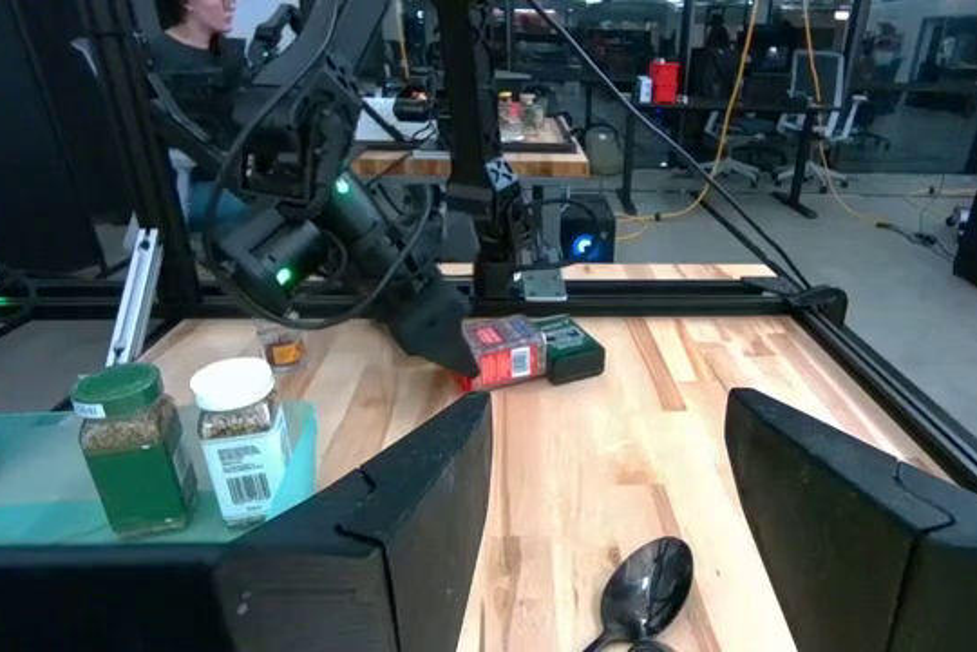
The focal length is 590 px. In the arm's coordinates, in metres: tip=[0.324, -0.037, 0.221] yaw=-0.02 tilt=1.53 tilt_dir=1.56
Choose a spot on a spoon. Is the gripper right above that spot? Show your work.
Spoon: at (648, 587)
Where the gripper would land: below the image
Gap right in the image ≈ 0.035 m
Gap up in the image ≈ 0.165 m
Image right, in the arm's axes = (cos(yaw), sin(yaw)) = (cos(-0.02), sin(-0.02)) = (1.000, -0.020)
Image up, in the arm's axes = (-sin(yaw), cos(yaw)) = (0.020, 1.000)
Move = gap right · image right + gap up · image up = 0.035 · (1.000, -0.020) + 0.165 · (0.020, 1.000) = (0.038, 0.164) m
Target = tip + move = (0.324, -0.037) + (0.038, 0.164) = (0.362, 0.127) m
Length of the move = √(0.038² + 0.164²) = 0.168 m
Lined up (within 0.02 m)? 0.168 ≥ 0.02, so no
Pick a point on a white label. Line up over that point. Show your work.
White label: at (246, 459)
Where the gripper would land: below the image
Gap right in the image ≈ -0.213 m
Gap up in the image ≈ 0.210 m
Image right, in the arm's axes = (cos(yaw), sin(yaw)) = (cos(-0.02), sin(-0.02)) = (1.000, -0.020)
Image up, in the arm's axes = (-sin(yaw), cos(yaw)) = (0.020, 1.000)
Move = gap right · image right + gap up · image up = -0.213 · (1.000, -0.020) + 0.210 · (0.020, 1.000) = (-0.209, 0.214) m
Target = tip + move = (0.324, -0.037) + (-0.209, 0.214) = (0.115, 0.177) m
Length of the move = √((-0.209)² + 0.214²) = 0.299 m
Already lined up (within 0.02 m)? 0.299 ≥ 0.02, so no
